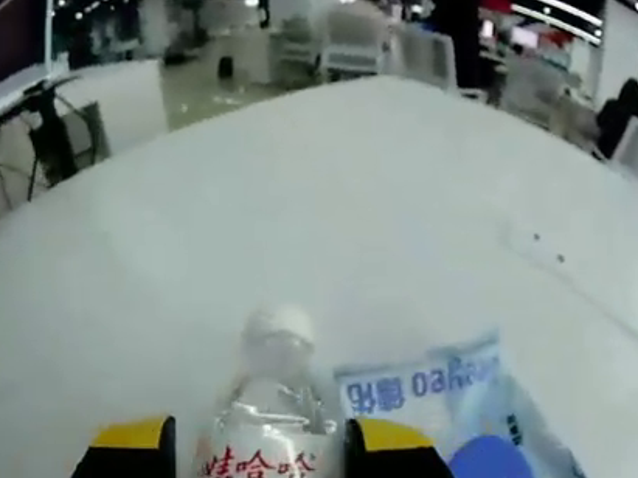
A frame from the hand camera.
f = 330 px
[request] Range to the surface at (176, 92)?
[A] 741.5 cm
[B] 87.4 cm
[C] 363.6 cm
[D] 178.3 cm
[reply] [C]
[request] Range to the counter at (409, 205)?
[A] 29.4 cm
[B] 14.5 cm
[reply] [A]
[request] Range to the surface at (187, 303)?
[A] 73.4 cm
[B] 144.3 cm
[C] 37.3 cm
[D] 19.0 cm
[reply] [D]
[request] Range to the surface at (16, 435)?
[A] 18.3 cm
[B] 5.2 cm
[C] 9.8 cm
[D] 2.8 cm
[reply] [C]
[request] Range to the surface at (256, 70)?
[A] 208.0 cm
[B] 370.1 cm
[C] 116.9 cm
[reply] [B]
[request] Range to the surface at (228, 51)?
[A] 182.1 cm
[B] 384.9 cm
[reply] [B]
